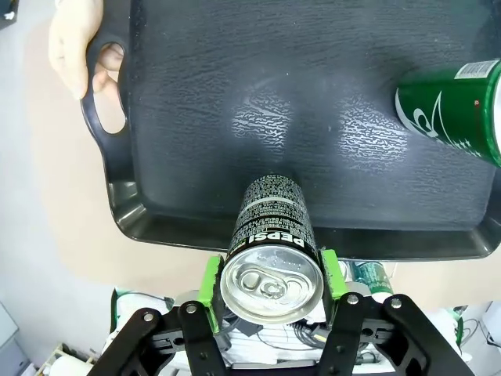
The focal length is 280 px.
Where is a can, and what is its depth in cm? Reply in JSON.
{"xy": [272, 280], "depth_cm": 12.5}
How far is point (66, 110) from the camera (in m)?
0.445
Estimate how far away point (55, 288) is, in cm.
203.5
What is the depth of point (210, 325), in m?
0.104
